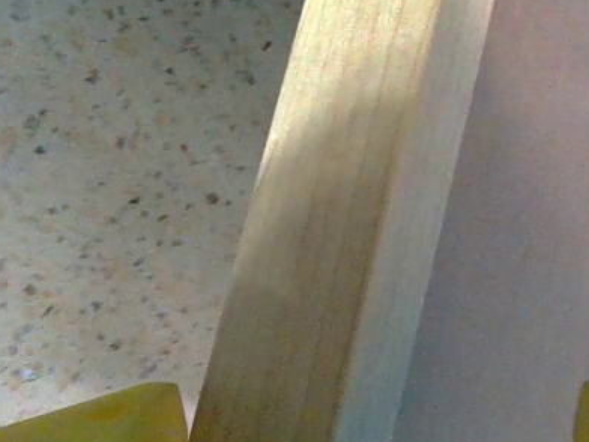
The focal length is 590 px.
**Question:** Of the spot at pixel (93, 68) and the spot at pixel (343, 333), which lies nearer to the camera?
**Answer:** the spot at pixel (343, 333)

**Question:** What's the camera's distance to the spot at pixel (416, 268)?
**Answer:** ~9.1 centimetres

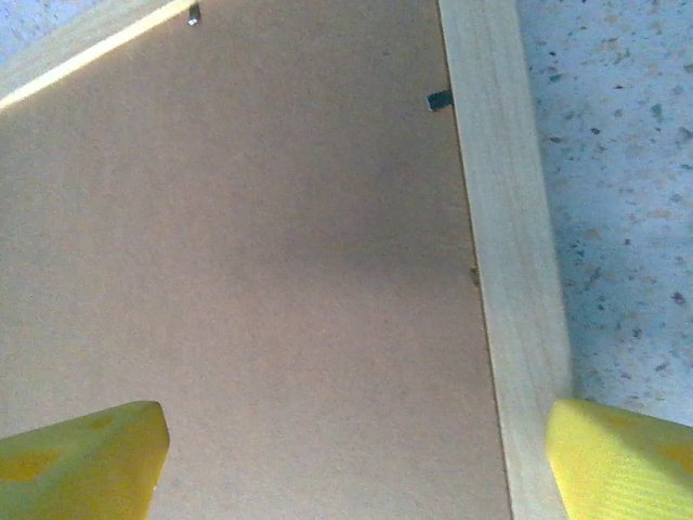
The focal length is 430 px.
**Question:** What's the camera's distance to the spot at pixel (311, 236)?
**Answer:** ~14.9 centimetres

